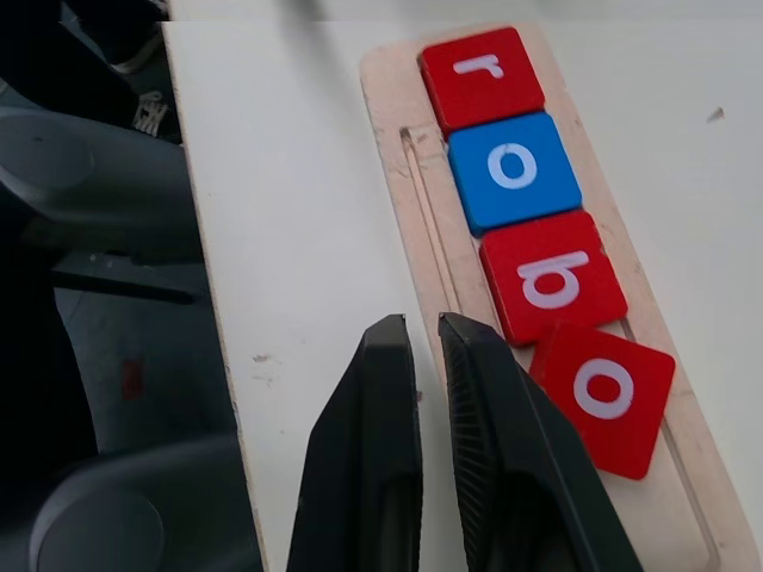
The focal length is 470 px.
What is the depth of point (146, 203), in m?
0.349
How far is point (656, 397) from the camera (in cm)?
11.7
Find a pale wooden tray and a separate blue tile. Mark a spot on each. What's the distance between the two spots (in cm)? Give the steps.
Pale wooden tray: at (682, 517), depth ≈ 11.8 cm
Separate blue tile: at (513, 169), depth ≈ 13.5 cm
Difference across the image ≈ 10.0 cm
Depth difference = 13.5 - 11.8 = 1.7 cm
Straight-line distance = sqrt(difference across the image^2 + depth difference^2) = sqrt(10.0^2 + 1.7^2) = 10.1 cm
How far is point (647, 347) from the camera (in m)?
0.120
